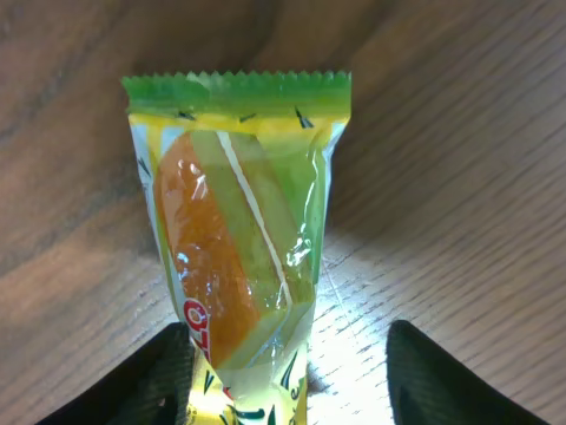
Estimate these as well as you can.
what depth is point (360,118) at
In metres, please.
0.106
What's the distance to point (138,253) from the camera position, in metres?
0.115
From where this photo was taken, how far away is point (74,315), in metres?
0.120
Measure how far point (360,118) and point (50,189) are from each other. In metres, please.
0.091
